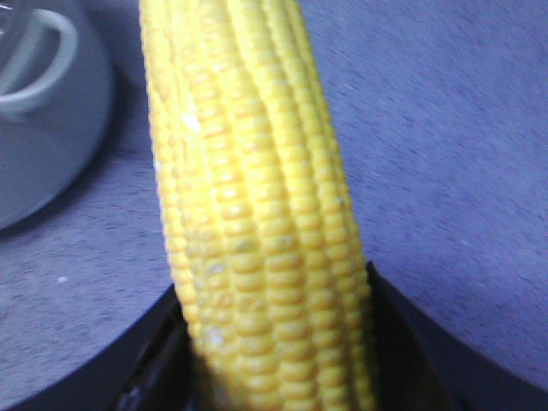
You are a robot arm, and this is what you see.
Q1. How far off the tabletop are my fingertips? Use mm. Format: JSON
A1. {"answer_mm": 198}

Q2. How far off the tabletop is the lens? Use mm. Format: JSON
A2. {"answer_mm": 317}

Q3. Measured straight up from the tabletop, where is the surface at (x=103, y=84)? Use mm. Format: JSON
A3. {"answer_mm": 61}

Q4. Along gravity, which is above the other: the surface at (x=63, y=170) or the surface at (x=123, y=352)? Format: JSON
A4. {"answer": "surface at (x=123, y=352)"}

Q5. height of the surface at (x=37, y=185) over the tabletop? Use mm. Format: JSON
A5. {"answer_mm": 54}

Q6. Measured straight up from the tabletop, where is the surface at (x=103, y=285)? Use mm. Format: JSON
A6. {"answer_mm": 0}

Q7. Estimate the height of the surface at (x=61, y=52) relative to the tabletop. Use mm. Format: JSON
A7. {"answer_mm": 117}

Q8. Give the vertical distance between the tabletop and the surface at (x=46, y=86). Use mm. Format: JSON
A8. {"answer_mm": 121}

